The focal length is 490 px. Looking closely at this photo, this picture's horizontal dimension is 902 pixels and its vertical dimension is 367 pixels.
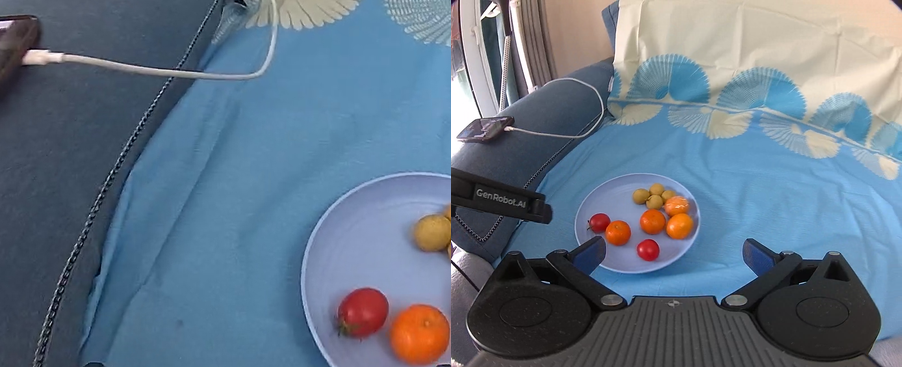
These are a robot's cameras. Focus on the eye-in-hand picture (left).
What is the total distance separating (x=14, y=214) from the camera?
0.244 metres

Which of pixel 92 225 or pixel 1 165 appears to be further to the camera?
pixel 92 225

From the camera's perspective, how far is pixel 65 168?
0.941ft

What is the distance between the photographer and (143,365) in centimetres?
28.4

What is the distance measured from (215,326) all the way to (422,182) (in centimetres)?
18.2

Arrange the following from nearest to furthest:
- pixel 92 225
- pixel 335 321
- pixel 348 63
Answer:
pixel 335 321, pixel 92 225, pixel 348 63

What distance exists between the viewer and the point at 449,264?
1.002 ft

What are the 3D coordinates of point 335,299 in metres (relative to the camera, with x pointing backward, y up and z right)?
(-0.293, -0.073, 0.069)

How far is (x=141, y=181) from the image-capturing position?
37.8 cm

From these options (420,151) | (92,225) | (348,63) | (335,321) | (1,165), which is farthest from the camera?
(348,63)

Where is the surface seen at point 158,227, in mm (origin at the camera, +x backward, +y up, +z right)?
(-354, -32, -49)

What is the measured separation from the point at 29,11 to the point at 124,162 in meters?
0.136

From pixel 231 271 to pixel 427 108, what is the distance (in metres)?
0.236

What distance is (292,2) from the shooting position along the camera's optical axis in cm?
55.1

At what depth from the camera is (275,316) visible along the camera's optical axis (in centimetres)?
29.8

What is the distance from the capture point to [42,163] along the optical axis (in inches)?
10.49

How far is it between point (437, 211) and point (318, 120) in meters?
0.134

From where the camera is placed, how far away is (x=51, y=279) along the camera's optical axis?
27.6 centimetres

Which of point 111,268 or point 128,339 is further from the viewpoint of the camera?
point 111,268

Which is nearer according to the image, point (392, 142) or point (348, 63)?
point (392, 142)

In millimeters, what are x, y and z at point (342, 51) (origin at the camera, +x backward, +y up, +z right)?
(-481, 140, 119)

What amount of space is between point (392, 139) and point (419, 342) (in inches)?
7.50

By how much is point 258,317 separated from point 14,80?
206mm
